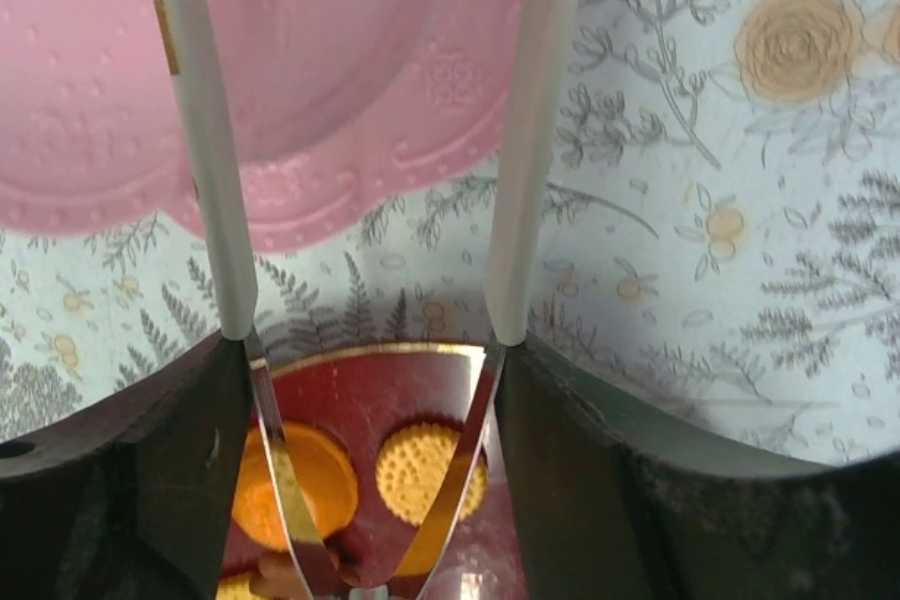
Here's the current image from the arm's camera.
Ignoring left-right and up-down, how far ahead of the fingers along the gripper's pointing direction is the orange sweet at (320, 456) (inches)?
It's 1.2 inches.
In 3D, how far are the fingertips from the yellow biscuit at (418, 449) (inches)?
The gap is 5.5 inches.
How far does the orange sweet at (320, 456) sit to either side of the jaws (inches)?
0.9 inches to the left or so.
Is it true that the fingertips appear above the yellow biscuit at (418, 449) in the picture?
Yes.
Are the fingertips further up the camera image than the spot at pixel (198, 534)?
Yes.
